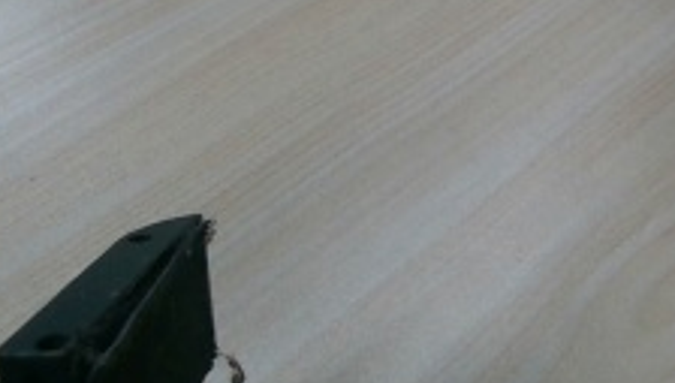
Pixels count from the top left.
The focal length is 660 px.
> Estimate the real-world distance between point (188, 31) and point (76, 13). Measure in cm.
3.3 cm
> What's the range from the camera to point (125, 28)? Measure in cm.
18.6 cm
> Determine whether point (516, 137) is positioned at a distance of less than 29 cm from the camera.
yes
> For this image, is point (188, 31) less than 30 cm away from the camera?
yes
> depth from camera for point (76, 13)
Measure in cm.
19.1 cm
> Give me the range from the camera to point (314, 230). Measure in cm.
14.7 cm
> Depth to point (116, 152), please. Measure in cm.
16.3 cm
> please estimate depth for point (94, 46)
Measure in cm.
18.3 cm
